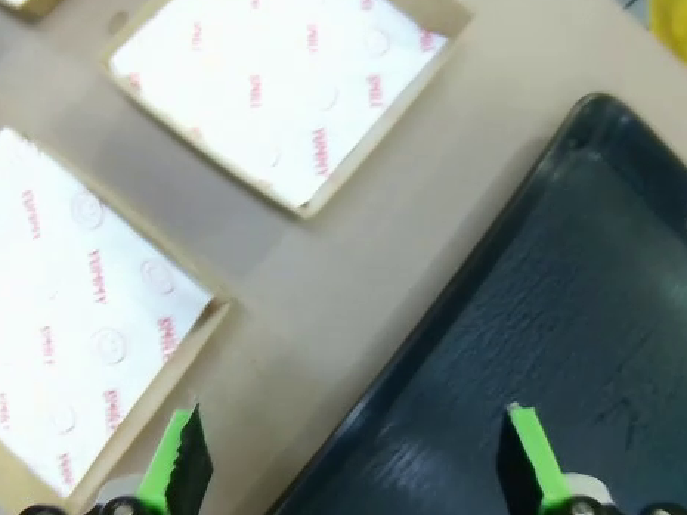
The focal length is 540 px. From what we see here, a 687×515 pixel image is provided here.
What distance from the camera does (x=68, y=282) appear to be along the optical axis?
0.766 ft

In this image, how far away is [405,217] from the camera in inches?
10.42

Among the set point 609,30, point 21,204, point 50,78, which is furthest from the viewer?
point 609,30

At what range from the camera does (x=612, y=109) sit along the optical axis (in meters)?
0.265

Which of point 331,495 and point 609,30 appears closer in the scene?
point 331,495

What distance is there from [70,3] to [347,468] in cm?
29.7

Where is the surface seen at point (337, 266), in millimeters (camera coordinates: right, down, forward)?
(-3, 4, 256)

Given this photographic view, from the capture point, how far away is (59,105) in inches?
9.85

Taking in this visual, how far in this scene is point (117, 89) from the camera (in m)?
0.256

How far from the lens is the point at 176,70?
0.856 ft

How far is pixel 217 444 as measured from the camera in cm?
23.4

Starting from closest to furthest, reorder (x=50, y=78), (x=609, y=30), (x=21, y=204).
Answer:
(x=21, y=204) → (x=50, y=78) → (x=609, y=30)

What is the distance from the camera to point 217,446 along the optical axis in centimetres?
23.4

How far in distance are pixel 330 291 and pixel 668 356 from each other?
0.200 meters

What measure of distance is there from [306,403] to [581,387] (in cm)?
14.3

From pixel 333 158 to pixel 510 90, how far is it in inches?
4.45

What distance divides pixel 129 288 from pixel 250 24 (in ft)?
0.508

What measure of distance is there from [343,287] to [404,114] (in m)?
0.097

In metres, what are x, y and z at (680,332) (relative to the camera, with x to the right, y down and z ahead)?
(0.200, 0.043, 0.272)

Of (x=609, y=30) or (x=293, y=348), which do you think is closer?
(x=293, y=348)

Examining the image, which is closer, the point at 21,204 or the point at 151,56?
the point at 21,204

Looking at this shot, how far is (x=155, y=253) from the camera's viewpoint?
0.740ft

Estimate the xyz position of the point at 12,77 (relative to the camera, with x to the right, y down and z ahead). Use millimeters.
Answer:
(-185, -103, 249)
